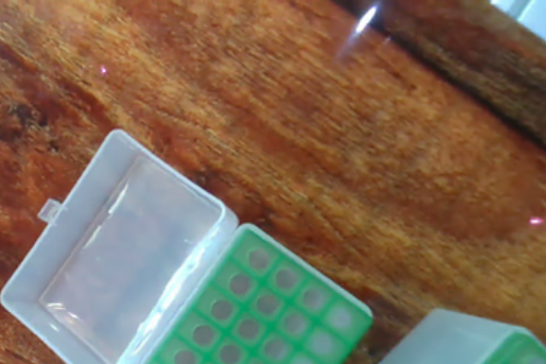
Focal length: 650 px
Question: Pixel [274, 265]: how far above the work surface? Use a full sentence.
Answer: Relative to the work surface, the height of pixel [274, 265] is 13 cm.

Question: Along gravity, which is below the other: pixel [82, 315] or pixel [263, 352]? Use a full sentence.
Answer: The one that's lower is pixel [82, 315].

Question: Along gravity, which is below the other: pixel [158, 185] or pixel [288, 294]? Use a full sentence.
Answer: The one that's lower is pixel [158, 185].

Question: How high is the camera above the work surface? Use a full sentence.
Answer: The camera is 47 cm above the work surface.

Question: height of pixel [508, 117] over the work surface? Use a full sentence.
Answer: Pixel [508, 117] is 0 cm above the work surface.

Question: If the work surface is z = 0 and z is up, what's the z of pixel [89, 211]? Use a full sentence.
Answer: Pixel [89, 211] is 6 cm above the work surface.

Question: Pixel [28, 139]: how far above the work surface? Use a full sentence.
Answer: Pixel [28, 139] is 0 cm above the work surface.

